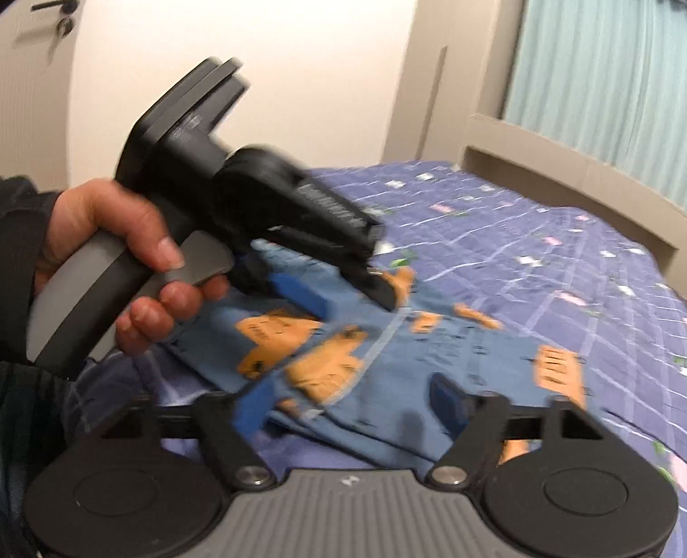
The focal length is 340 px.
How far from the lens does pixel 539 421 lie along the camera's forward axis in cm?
7.4

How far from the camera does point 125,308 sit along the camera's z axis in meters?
0.13

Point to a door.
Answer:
(31, 74)

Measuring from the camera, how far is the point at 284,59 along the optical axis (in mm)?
1314

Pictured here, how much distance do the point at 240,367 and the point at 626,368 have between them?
370mm

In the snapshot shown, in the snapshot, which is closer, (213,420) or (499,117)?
(213,420)

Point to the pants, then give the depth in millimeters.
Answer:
(436,345), 228 millimeters

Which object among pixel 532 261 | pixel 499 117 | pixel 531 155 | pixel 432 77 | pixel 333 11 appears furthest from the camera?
pixel 499 117

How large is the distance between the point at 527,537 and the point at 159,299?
16.0 cm

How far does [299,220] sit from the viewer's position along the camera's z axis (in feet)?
0.53

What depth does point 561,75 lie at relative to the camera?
5.148 feet

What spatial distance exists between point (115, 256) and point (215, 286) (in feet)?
0.18

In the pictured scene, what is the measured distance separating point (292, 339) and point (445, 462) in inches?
6.00

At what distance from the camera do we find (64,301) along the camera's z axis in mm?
108

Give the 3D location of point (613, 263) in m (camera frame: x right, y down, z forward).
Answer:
(0.659, -0.050, 0.624)

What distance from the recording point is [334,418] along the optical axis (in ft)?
0.51

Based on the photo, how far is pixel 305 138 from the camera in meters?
1.65

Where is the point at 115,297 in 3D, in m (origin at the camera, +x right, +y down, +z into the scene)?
(-0.103, 0.007, 0.126)

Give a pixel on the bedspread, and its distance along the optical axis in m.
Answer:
(528, 237), 0.635 m

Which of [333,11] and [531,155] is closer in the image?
[333,11]
